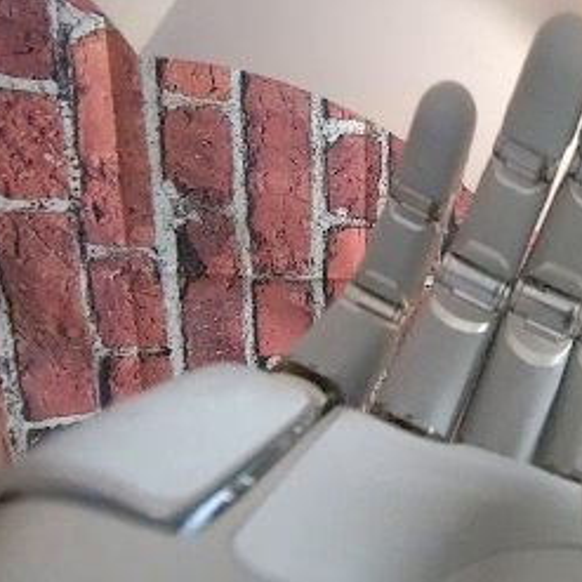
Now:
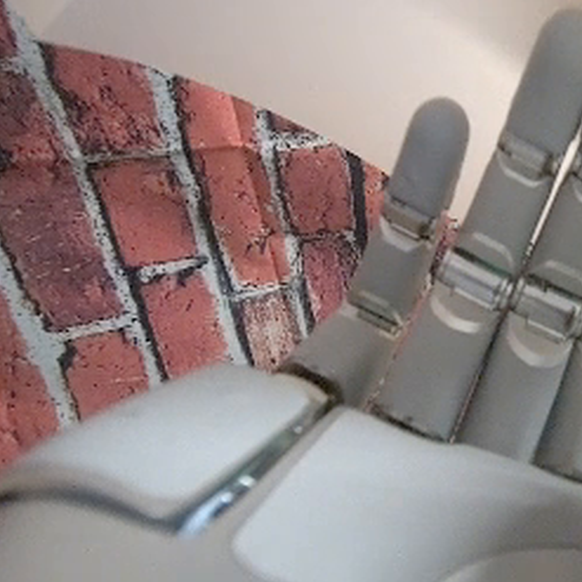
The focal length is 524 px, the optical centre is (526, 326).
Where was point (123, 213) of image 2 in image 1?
[268, 316]
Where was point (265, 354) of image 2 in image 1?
hidden
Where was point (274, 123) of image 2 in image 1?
hidden
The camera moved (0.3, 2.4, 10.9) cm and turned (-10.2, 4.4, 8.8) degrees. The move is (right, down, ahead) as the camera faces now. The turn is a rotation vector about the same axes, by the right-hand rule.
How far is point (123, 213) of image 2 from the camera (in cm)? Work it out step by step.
Same point in image 1: (268, 316)
Lens distortion: small, but non-square pixels can throw off triangulation
Depth by eye: about 43.9 cm
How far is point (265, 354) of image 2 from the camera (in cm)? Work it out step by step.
Same point in image 1: hidden, so can't triangulate
Depth by eye: about 53.6 cm
